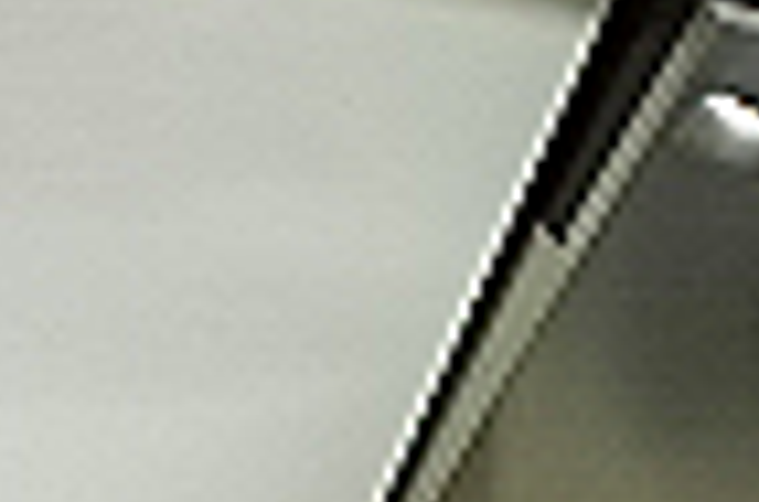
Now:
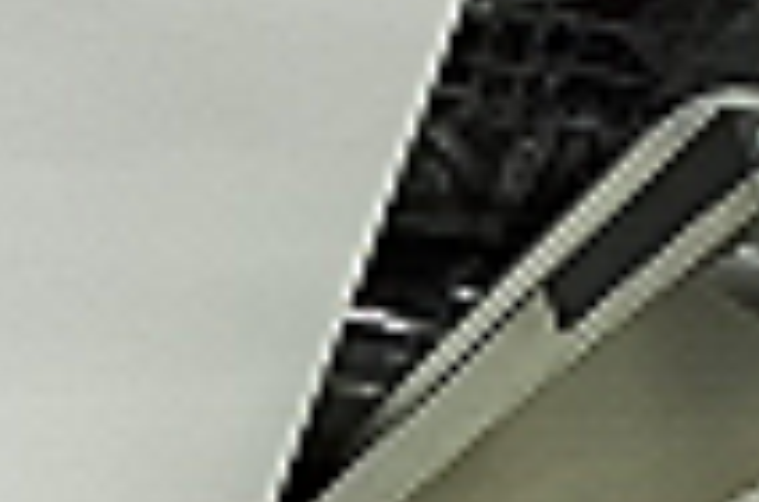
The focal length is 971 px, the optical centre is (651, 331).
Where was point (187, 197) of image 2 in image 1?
[259, 330]
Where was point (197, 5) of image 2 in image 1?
[282, 138]
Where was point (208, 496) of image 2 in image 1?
out of view
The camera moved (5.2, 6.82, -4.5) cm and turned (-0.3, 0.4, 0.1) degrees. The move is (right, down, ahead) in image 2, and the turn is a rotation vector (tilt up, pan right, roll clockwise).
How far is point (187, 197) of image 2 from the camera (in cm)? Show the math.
Same point in image 1: (259, 330)
Lens distortion: small
With the camera's turn undone = (259, 330) rotated by (0.3, -0.4, -0.1) degrees = (251, 326)
Shift in y = 326 - 197 = 129 px
Pixels from centre = 326 - 331 = -5 px
Depth = (focal length · move down - pixels from centre · move ahead) / shift = (971 · 6.82 - (-5) · (-4.5)) / 129 = (6622.22 - 22.5) / 129 = 6599.72 / 129 = 51.2 cm
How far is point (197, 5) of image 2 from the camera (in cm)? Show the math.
Same point in image 1: (282, 138)
Lens distortion: small
With the camera's turn undone = (282, 138) rotated by (0.3, -0.4, -0.1) degrees = (273, 133)
Shift in y = 133 - 5 = 128 px
Pixels from centre = 133 - 331 = -198 px
Depth = (focal length · move down - pixels from centre · move ahead) / shift = (971 · 6.82 - (-198) · (-4.5)) / 128 = (6622.22 - 891) / 128 = 5731.22 / 128 = 44.8 cm
